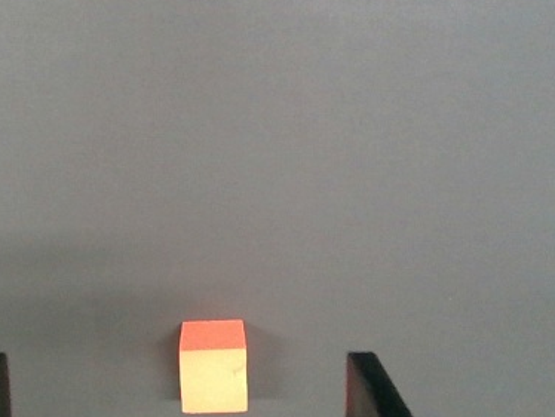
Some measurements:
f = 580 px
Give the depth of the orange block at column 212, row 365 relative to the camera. 0.527 meters
